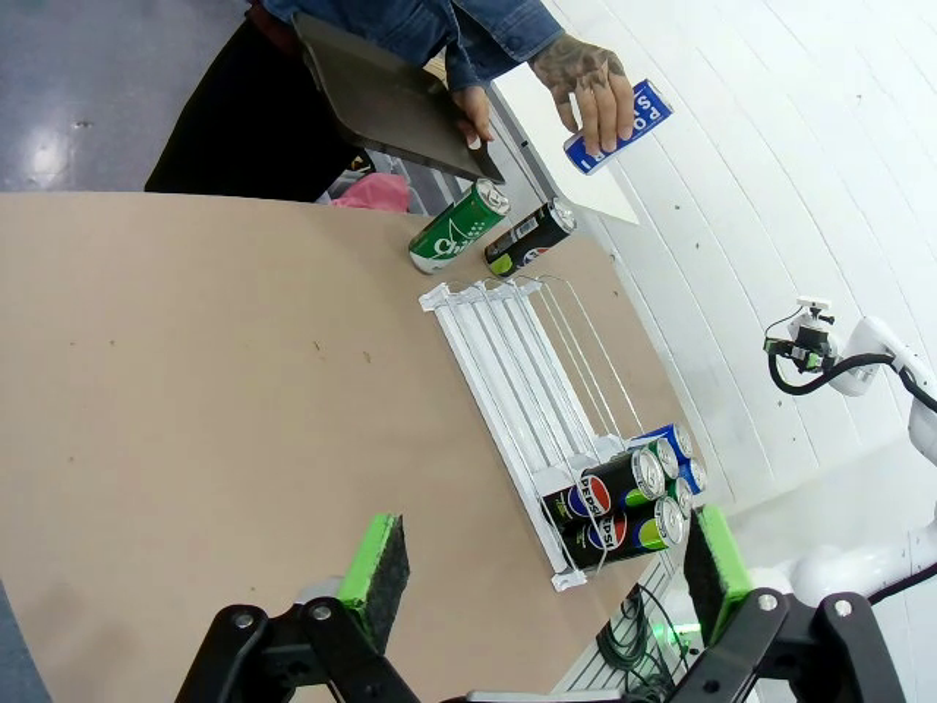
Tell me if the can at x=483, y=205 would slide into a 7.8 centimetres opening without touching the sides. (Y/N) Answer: Y
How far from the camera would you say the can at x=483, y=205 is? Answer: 56.0 centimetres
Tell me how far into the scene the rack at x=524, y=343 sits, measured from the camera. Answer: 72.9 centimetres
